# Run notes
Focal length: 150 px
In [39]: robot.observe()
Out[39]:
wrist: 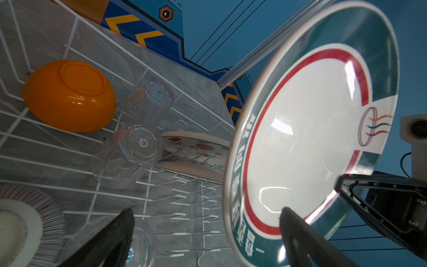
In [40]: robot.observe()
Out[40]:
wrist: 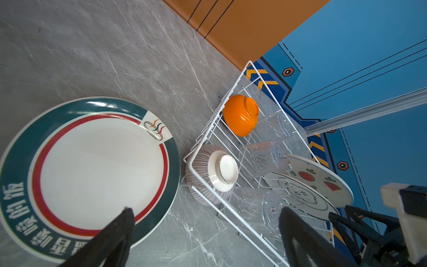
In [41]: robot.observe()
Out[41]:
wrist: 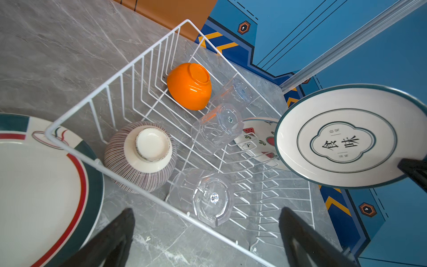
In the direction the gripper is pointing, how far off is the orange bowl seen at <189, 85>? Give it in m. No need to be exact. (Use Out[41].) 0.27 m or so.
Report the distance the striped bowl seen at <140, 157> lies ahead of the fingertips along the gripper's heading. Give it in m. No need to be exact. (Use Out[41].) Around 0.11 m forward.
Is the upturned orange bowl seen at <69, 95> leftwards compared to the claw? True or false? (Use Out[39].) true
